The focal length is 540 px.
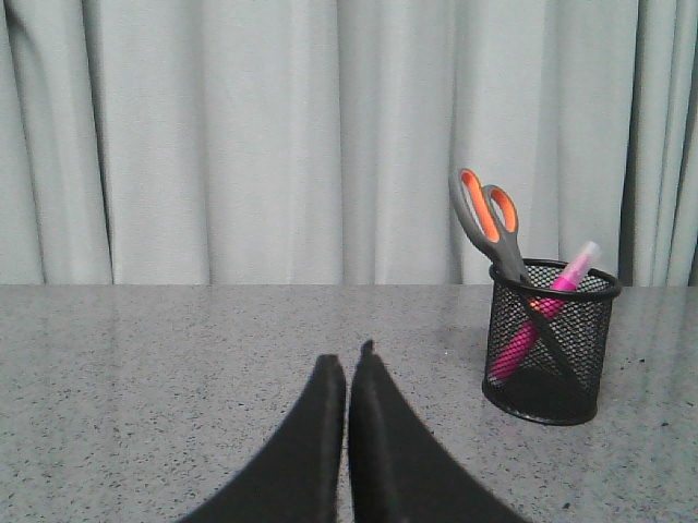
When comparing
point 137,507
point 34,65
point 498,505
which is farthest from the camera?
point 34,65

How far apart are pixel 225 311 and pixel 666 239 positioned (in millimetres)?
561

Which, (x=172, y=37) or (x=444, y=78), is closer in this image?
(x=172, y=37)

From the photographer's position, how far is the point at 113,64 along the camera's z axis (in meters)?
0.555

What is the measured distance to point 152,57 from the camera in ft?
1.840

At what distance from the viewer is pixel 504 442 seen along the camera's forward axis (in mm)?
348

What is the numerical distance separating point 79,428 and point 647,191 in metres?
0.665

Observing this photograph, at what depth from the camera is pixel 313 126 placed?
594 millimetres

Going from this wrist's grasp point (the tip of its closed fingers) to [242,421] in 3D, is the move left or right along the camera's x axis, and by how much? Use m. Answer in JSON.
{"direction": "left", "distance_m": 0.071}

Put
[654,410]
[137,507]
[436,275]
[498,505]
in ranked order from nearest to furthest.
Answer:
[498,505], [137,507], [654,410], [436,275]

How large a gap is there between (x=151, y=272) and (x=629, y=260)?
2.013 feet

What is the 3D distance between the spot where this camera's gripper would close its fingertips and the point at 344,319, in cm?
42.6

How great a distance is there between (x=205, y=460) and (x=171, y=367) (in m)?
0.126

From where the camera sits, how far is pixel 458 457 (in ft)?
1.086

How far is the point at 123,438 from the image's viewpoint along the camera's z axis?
0.337 metres

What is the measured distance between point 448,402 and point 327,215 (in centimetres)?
29.3

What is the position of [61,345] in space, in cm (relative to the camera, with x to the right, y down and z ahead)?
(-24.4, 9.0, 45.9)

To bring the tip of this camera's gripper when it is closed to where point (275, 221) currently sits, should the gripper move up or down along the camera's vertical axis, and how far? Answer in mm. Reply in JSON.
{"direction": "up", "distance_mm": 55}

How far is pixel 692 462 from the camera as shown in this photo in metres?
0.334

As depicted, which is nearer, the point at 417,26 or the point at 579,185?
the point at 417,26

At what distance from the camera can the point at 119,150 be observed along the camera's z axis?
575 millimetres

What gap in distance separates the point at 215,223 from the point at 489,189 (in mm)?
343

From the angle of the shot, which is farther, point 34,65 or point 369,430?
point 34,65

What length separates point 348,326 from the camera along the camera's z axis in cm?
52.4

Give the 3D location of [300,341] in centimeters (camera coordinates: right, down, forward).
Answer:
(-4.5, 9.2, 48.6)

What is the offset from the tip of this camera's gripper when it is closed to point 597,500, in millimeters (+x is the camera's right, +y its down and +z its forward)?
(136, 110, 182)

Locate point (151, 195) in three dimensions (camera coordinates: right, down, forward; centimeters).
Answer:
(-21.8, -4.9, 59.3)
